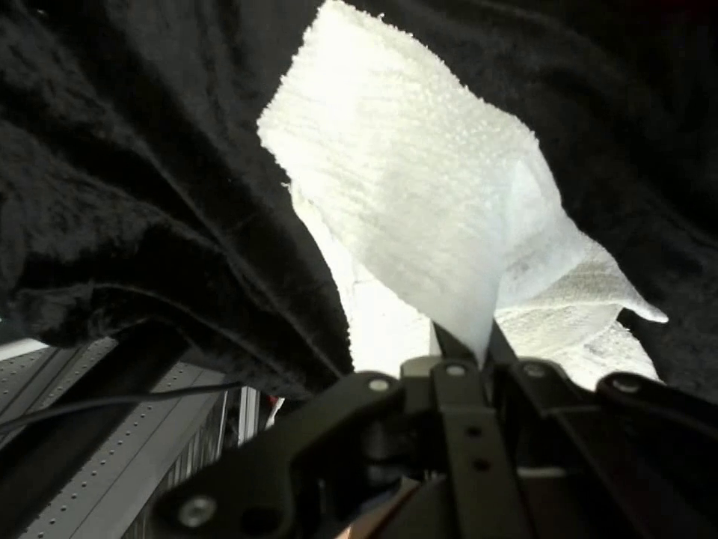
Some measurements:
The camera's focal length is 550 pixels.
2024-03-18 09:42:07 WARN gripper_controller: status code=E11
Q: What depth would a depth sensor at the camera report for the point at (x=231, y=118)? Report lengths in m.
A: 0.281 m.
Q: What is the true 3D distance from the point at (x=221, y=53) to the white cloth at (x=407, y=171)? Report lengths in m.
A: 0.153 m.
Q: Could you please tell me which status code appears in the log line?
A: The status code in the log line is E11.
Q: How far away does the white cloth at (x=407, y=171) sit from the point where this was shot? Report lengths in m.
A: 0.163 m.
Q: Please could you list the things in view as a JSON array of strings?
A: ["white cloth", "black fabric", "robot gripper", "cable", "grey perforated metal structure"]
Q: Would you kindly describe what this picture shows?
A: A dark mechanical gripper is at a white, towel-like cloth in front of dark, velvety fabric, with a grey perforated metal structure and a thin cable at the lower left.
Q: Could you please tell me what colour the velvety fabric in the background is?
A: The velvety fabric is black.
